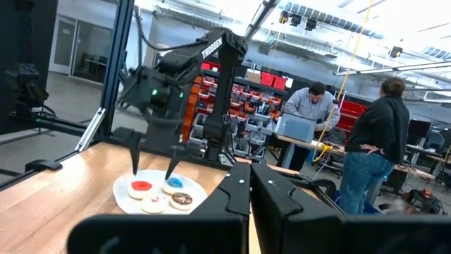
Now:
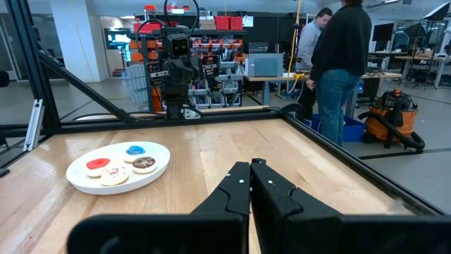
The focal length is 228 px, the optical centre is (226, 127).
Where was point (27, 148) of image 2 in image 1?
[79, 148]
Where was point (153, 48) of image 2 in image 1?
[198, 83]
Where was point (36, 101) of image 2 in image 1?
[100, 109]
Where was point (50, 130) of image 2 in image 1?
[100, 136]
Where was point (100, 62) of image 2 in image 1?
hidden
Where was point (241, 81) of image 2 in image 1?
[269, 136]
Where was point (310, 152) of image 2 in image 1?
hidden
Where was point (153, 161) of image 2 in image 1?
[190, 199]
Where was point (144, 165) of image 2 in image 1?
[183, 202]
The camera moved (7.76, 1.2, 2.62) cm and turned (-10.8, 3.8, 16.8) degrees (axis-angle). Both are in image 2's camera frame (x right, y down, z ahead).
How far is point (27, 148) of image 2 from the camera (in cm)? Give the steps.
Same point in image 1: (79, 148)
Lens distortion: small
With the camera's turn undone = (79, 148) rotated by (10.8, -3.8, -16.8) degrees = (66, 151)
Disparity in x = 66 - 27 = 39 px
Pixels from centre = 66 - 226 = -160 px
Depth = (focal length * move right - pixels from centre * move ahead) / disparity = (228 * 7.76 - (-160) * 2.62) / 39 = (1769.28 - (-419.2)) / 39 = 2188.48 / 39 = 56.1 cm
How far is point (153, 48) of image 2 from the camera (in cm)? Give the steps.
Same point in image 1: (198, 83)
Lens distortion: small
With the camera's turn undone = (198, 83) rotated by (10.8, -3.8, -16.8) degrees = (162, 49)
Disparity in x = 162 - 153 = 9 px, too small to triangulate
Estimated depth ~ 232.7 cm
